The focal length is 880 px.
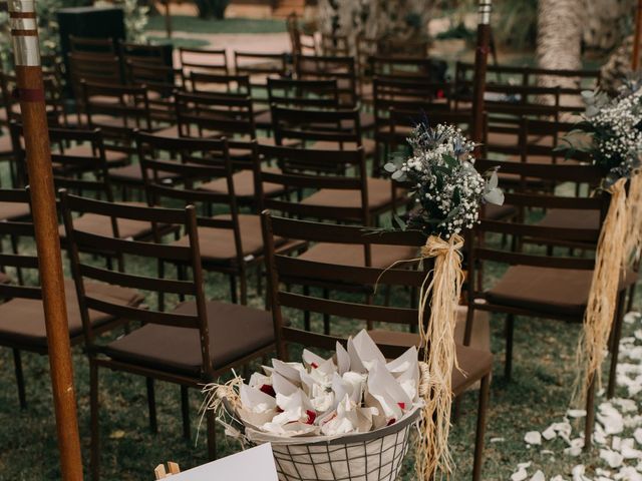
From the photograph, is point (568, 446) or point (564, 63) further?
point (564, 63)

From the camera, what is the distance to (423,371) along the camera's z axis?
2.10m

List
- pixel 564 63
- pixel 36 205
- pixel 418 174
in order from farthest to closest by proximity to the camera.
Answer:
pixel 564 63, pixel 418 174, pixel 36 205

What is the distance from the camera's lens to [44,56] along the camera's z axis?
7125 mm

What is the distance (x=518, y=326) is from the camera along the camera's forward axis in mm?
4301

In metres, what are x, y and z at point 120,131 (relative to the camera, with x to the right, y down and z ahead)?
(-1.30, -0.71, 5.71)

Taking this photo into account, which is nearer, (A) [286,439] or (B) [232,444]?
(A) [286,439]

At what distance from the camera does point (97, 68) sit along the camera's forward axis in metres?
7.25

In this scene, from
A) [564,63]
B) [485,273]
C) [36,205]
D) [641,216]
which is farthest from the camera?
[564,63]

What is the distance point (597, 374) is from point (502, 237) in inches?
77.0

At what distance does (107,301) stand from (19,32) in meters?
1.48

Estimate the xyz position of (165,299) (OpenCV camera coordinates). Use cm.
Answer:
(-83, 31, 468)

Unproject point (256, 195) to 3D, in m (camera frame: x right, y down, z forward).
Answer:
(-0.31, -0.21, 4.23)

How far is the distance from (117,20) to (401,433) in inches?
366

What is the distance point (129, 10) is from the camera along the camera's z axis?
12031 mm

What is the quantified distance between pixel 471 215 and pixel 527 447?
130 cm

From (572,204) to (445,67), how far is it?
7.43 m

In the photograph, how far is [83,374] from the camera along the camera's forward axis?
383cm

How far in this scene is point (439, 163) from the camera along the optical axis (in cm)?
231

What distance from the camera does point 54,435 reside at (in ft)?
11.0

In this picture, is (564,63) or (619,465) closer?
(619,465)

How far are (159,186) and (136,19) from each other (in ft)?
29.6

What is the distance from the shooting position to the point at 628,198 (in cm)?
332
